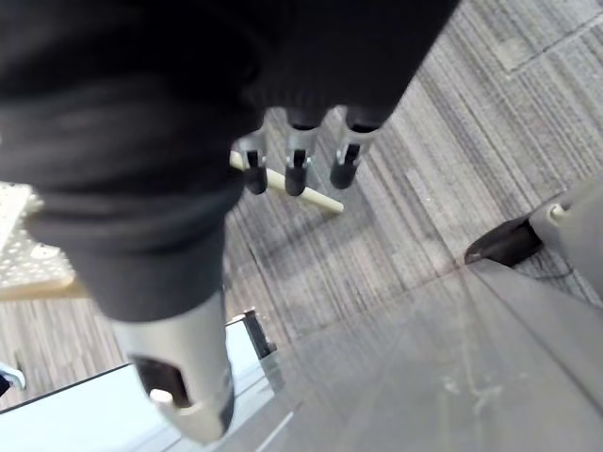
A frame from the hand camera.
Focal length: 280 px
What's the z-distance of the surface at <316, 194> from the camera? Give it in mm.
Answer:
Its depth is about 514mm.
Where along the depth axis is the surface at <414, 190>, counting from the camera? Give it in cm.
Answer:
The depth is 52.7cm.
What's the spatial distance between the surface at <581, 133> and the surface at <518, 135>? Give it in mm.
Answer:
Somewhere around 80mm.
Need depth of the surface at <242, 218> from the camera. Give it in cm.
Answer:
Somewhere near 73.0cm.
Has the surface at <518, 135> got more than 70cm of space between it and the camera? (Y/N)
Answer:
N
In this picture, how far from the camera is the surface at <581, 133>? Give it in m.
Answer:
0.413m from the camera.
